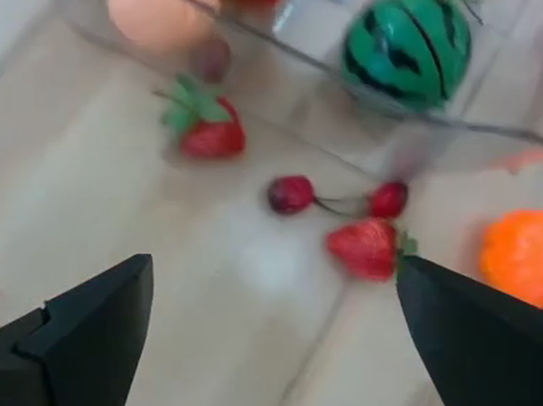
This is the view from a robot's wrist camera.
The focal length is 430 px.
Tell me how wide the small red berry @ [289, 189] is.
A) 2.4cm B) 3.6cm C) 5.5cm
A)
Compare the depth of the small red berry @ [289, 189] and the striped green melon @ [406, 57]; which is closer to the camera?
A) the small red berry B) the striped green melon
B)
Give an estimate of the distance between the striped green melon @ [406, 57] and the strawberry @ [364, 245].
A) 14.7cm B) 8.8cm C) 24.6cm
B)
